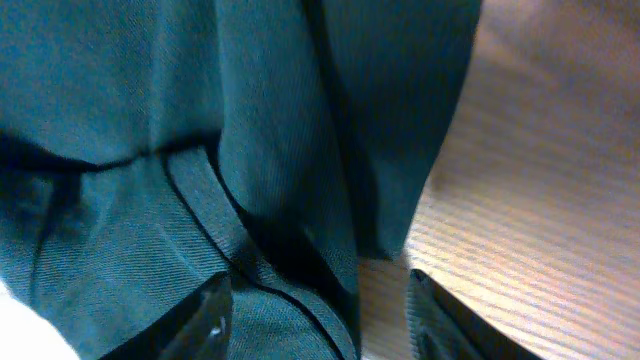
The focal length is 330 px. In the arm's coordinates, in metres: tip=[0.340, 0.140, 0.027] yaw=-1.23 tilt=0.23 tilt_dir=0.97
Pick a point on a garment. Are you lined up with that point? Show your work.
Garment: at (207, 196)
Going straight down, the gripper lands at: (324, 262)
Error right in the image ≈ -0.041 m
Error up in the image ≈ 0.023 m
Image right, in the arm's axes = (cos(yaw), sin(yaw)) = (cos(-1.23), sin(-1.23)) = (0.334, -0.942)
Image up, in the arm's axes = (-sin(yaw), cos(yaw)) = (0.942, 0.334)
Move = error right * image right + error up * image up = -0.041 * (0.334, -0.942) + 0.023 * (0.942, 0.334) = (0.008, 0.046) m
Target = tip + move = (0.340, 0.140) + (0.008, 0.046) = (0.348, 0.186) m
Distance to move = sqrt(0.008^2 + 0.046^2) = 0.047 m
Lined up (within 0.02 m)? 0.047 >= 0.02, so no
